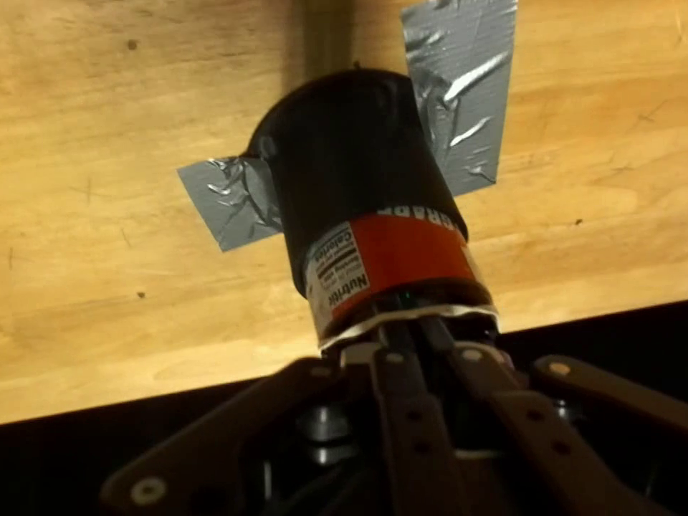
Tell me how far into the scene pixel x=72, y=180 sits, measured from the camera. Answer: 24.6cm
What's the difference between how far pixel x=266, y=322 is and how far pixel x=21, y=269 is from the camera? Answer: 10.3cm
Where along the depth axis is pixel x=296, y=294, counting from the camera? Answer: 36.7cm
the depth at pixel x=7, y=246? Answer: 26.9cm
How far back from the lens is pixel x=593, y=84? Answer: 27.4cm
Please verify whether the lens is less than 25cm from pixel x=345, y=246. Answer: Yes
